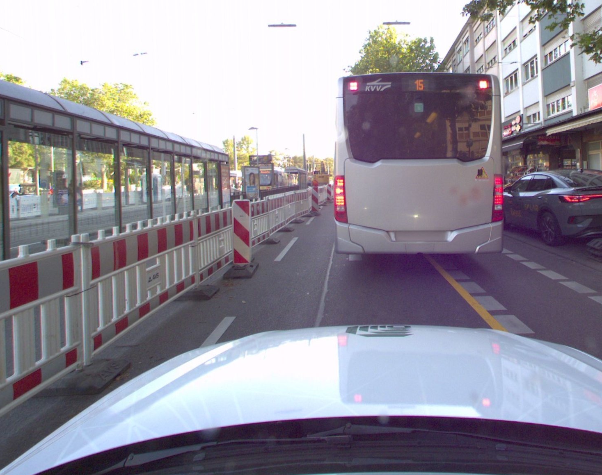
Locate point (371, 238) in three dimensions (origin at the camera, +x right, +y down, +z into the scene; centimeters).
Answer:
(107, 1, 581)

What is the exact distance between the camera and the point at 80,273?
342 cm

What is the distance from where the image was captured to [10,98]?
6072mm

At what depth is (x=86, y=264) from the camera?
350cm

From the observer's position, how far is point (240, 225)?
6.86 m

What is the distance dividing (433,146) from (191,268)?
368 centimetres

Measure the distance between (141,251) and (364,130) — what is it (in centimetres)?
323

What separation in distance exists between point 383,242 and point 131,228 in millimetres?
3229

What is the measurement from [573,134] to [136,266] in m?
19.9

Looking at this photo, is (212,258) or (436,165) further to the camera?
(212,258)

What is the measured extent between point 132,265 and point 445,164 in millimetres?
4021

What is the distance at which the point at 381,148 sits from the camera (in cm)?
557

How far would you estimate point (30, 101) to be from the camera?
21.8ft

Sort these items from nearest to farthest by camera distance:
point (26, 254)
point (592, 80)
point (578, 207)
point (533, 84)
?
point (26, 254), point (578, 207), point (592, 80), point (533, 84)

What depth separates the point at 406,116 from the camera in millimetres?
5428

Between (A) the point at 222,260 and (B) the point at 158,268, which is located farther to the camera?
(A) the point at 222,260

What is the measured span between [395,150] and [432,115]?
0.73 meters

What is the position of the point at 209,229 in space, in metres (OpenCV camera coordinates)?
(-1.40, -0.16, 6.84)

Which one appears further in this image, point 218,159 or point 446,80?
point 218,159

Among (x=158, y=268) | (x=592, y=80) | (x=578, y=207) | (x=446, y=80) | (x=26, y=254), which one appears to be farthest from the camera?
(x=592, y=80)

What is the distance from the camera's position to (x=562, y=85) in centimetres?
1701

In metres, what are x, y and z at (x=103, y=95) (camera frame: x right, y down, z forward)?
(-27.80, -20.54, 60.96)

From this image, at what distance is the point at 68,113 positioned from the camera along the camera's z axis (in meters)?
7.27
